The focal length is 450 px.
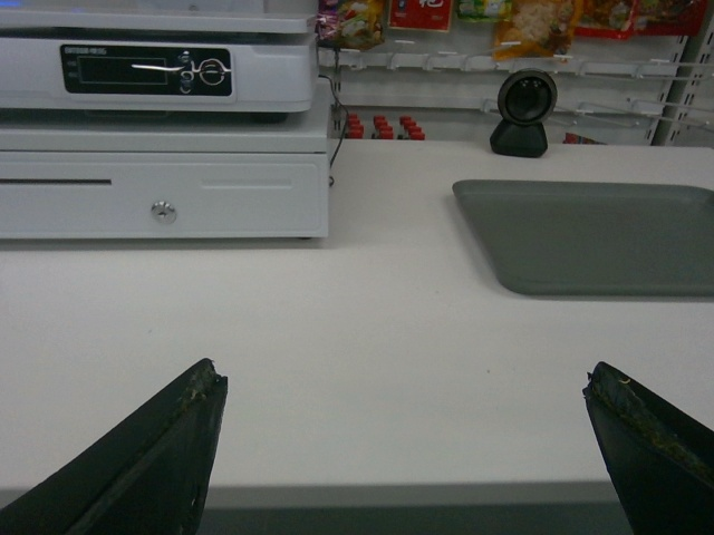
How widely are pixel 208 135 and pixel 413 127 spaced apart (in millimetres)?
782

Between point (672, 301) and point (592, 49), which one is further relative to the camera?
point (592, 49)

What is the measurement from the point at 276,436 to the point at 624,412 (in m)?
0.201

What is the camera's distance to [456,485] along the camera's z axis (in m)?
0.229

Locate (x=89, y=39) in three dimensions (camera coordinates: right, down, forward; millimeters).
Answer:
(-214, -185, 349)

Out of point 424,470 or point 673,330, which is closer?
point 424,470

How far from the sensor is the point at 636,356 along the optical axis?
0.317 m

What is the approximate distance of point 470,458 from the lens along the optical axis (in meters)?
0.238

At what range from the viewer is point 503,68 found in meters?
1.181

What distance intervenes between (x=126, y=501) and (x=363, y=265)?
0.358 m

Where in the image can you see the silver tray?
[602,237]

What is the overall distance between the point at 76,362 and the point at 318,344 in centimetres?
16.0

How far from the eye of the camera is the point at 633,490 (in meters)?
0.084

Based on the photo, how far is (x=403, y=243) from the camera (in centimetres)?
46.4

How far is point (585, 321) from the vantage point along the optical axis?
35.2 cm

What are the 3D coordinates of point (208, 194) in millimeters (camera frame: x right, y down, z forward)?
(-141, -74, 406)

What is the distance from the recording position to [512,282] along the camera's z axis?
15.17 inches

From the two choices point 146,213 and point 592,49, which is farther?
point 592,49
